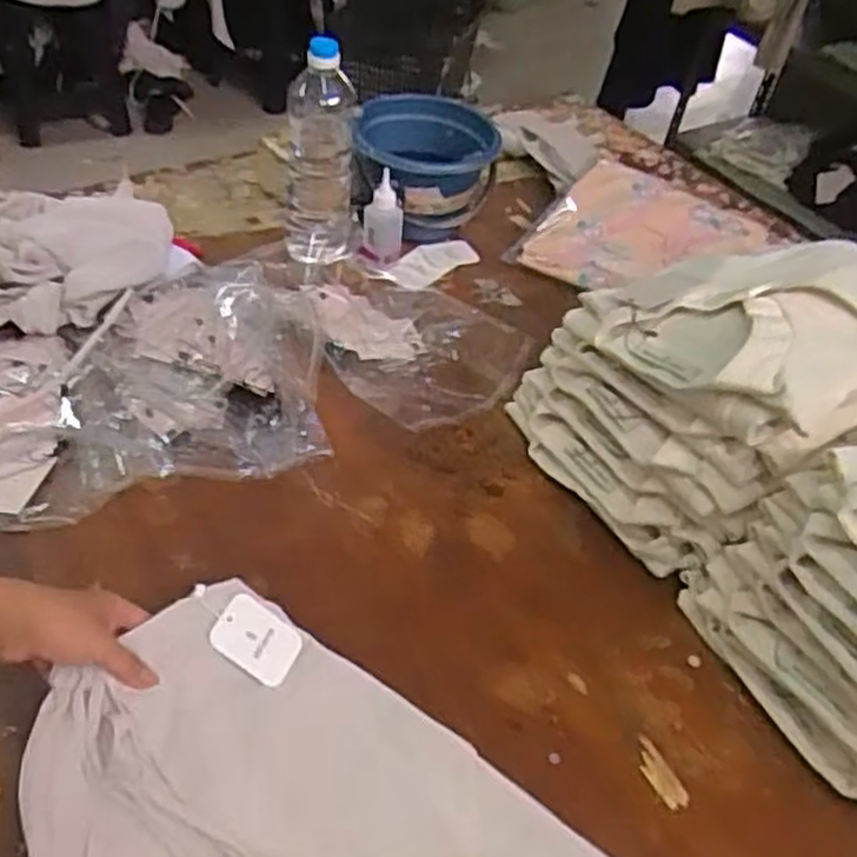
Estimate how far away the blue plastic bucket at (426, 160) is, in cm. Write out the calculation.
Edges: (426, 95), (426, 244)
Actual size ≈ 19.6 cm
Size in pixels = 244 − 95 = 149 px
Focal length ≈ 850 px
Depth = focal length × actual size / size in pixels = 850 × 19.6 / 149 = 111.8 cm
